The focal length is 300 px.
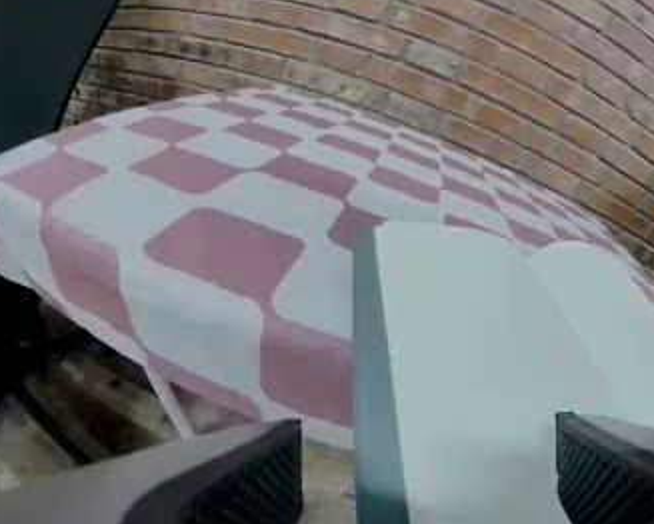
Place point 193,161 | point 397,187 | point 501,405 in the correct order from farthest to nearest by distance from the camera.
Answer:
point 397,187, point 193,161, point 501,405

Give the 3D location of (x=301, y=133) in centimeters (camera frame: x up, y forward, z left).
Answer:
(16.8, 39.6, 4.0)

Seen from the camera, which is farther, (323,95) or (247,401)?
(323,95)

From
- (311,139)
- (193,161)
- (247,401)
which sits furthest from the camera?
(311,139)

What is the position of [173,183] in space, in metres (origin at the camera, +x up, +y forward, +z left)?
(0.058, 0.232, 0.118)

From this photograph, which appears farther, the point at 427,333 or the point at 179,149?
the point at 179,149

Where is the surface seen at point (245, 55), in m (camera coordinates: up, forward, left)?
(0.469, 0.657, 0.216)

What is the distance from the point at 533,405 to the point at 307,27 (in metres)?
0.753

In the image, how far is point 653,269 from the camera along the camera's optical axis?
0.515m

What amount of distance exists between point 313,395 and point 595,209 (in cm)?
76.1

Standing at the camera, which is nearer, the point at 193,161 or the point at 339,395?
the point at 339,395

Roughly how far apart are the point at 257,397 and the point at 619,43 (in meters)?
0.814

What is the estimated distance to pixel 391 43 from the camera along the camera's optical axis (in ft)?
1.764

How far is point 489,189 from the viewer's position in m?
0.409

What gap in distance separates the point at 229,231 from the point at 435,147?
47.1 cm

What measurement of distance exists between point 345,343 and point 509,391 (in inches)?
3.11

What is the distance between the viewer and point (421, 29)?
0.502 metres

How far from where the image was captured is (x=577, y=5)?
1.143ft

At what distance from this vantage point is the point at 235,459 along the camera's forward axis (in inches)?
2.93

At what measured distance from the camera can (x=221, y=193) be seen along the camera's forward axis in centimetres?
23.3

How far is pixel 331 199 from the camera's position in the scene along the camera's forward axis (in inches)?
10.18

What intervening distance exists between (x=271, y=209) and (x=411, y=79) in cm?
51.5

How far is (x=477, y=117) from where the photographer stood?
1.788 ft
